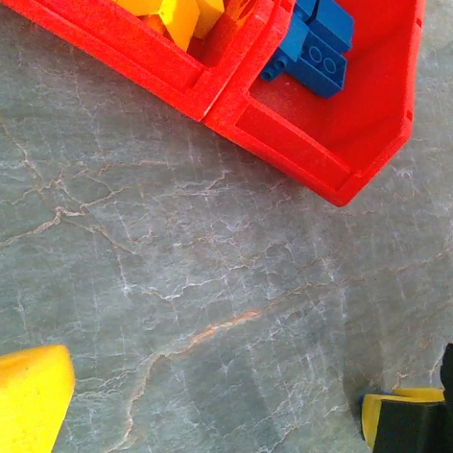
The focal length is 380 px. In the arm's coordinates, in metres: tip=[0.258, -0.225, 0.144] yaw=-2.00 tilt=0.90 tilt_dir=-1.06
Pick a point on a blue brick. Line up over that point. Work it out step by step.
Blue brick: pixel (332, 23)
Spot straight below the gripper: (108, 337)
Offset right in the image ≈ 0.141 m
Offset up in the image ≈ 0.234 m
Image right, in the arm's axes = (cos(yaw), sin(yaw)) = (cos(-2.00), sin(-2.00)) = (-0.416, -0.909)
Image up, in the arm's axes = (-sin(yaw), cos(yaw)) = (0.909, -0.416)
Move = offset right * image right + offset up * image up = 0.141 * (-0.416, -0.909) + 0.234 * (0.909, -0.416) = (0.154, -0.226) m
Goal = tip + move = (0.258, -0.225) + (0.154, -0.226) = (0.412, -0.451) m
Distance to move = sqrt(0.154^2 + (-0.226)^2) = 0.273 m
Lined up already (within 0.02 m)? 0.273 >= 0.02, so no
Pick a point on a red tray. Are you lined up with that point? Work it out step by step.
Red tray: pixel (274, 122)
Spot straight below the gripper: (108, 337)
Offset right in the image ≈ 0.074 m
Offset up in the image ≈ 0.123 m
Image right, in the arm's axes = (cos(yaw), sin(yaw)) = (cos(-2.00), sin(-2.00)) = (-0.416, -0.909)
Image up, in the arm's axes = (-sin(yaw), cos(yaw)) = (0.909, -0.416)
Move = offset right * image right + offset up * image up = 0.074 * (-0.416, -0.909) + 0.123 * (0.909, -0.416) = (0.081, -0.118) m
Goal = tip + move = (0.258, -0.225) + (0.081, -0.118) = (0.339, -0.343) m
Distance to move = sqrt(0.081^2 + (-0.118)^2) = 0.143 m
Lined up (within 0.02 m)? 0.143 >= 0.02, so no
